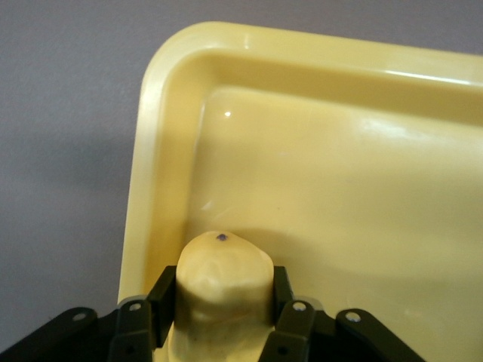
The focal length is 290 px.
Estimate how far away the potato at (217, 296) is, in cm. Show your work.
Real size ≈ 4.4 cm
Endpoints: (176, 296), (272, 297)
Size in pixels = sqrt((272 - 176)^2 + (297 - 296)^2) = 96 px
Distance from the camera = focal length * real size / size in pixels = 290 * 4.4 / 96 = 13.3 cm
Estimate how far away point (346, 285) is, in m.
0.173
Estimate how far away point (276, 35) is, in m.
0.142
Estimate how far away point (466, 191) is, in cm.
15.8
